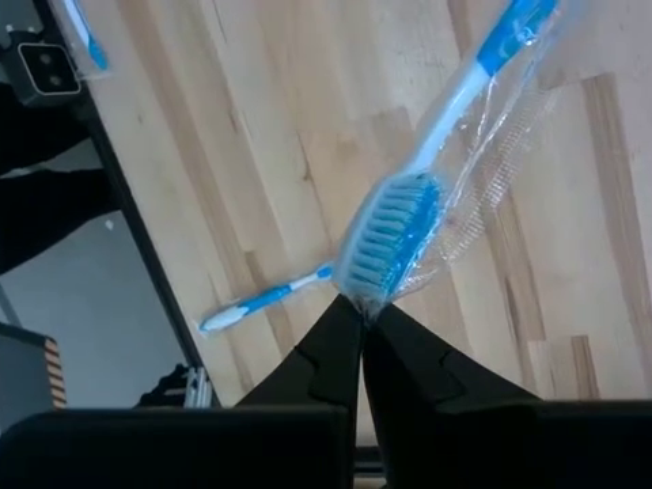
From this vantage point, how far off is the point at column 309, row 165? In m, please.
about 0.361 m
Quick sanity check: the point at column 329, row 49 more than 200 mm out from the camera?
yes
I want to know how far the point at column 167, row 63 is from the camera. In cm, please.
about 37.2 cm
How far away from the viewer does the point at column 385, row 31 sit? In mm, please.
about 310 mm
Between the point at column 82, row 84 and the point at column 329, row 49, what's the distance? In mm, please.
about 237 mm
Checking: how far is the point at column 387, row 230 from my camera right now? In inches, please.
about 3.8 in
